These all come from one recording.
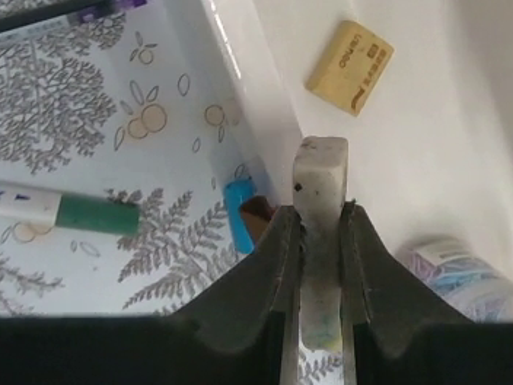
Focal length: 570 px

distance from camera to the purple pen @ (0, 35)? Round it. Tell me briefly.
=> It's about 0.20 m away.
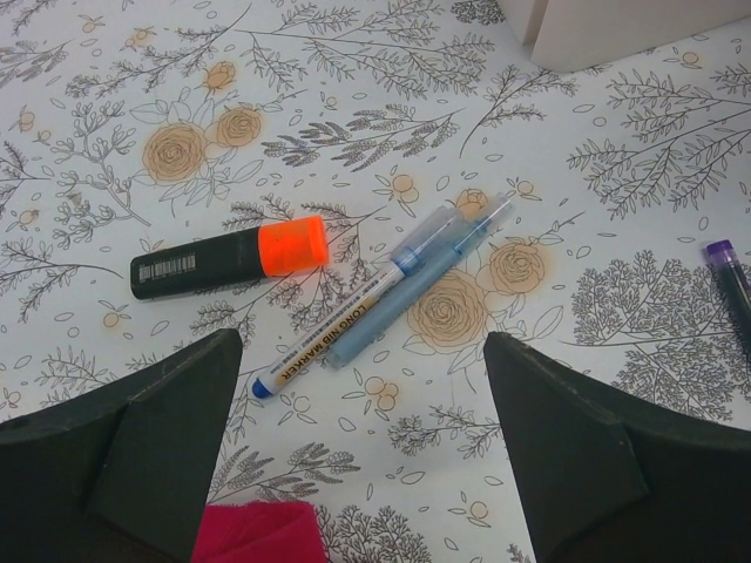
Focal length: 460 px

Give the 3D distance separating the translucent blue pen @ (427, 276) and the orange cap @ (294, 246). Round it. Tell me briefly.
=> Just about 0.07 m.
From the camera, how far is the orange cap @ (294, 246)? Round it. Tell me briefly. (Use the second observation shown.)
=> It's roughly 0.23 m from the lens.
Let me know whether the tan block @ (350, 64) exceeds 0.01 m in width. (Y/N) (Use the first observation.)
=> Y
